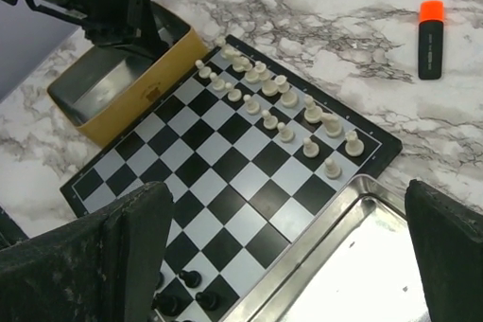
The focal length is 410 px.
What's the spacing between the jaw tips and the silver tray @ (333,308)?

23.4 centimetres

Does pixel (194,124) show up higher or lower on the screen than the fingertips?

higher

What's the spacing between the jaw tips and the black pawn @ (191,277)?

26.6 centimetres

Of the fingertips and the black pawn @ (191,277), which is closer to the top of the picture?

the fingertips

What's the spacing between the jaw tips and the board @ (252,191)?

26.5 centimetres

